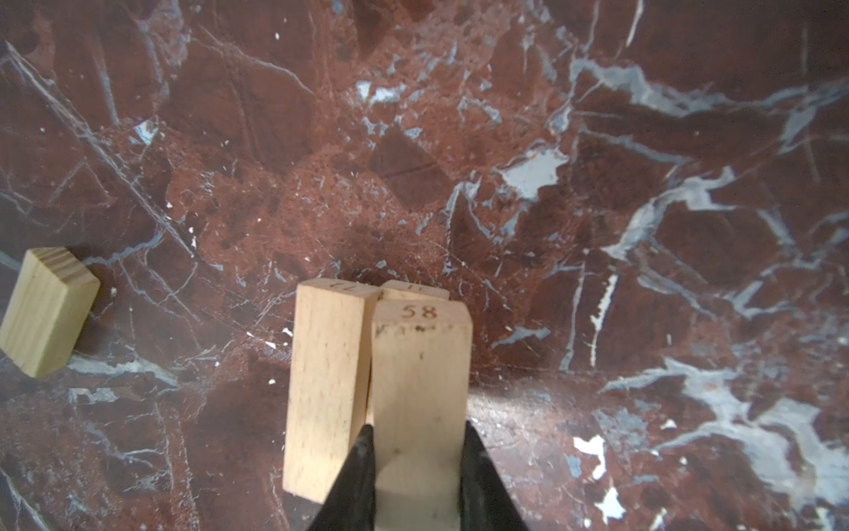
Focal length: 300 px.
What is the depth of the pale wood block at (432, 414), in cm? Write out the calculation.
True span ≈ 2.4 cm
Edge pixels: (374, 414), (466, 415)
Span in pixels = √((466 - 374)² + (415 - 414)²) = 92 px
Distance from the camera = focal length · true span / span in pixels = 300 · 2.4 / 92 = 7.8 cm
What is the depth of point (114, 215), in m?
0.150
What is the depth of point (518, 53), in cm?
10.4
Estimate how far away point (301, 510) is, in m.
0.149
